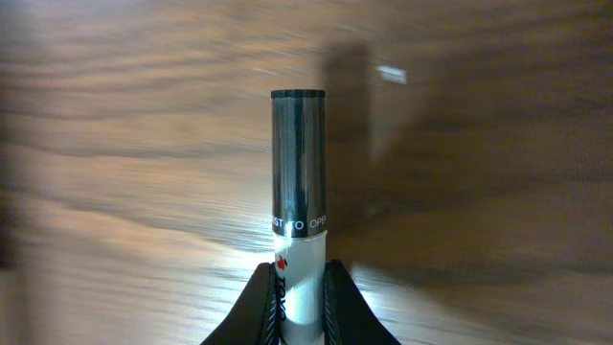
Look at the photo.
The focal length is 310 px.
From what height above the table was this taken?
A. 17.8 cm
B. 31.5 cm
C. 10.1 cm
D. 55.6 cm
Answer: C
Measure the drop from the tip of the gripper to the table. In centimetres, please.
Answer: 1.6 cm
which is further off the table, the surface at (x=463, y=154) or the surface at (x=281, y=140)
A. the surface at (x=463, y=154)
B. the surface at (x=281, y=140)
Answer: B
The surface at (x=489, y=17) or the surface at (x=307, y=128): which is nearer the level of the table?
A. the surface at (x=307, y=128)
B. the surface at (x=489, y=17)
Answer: B
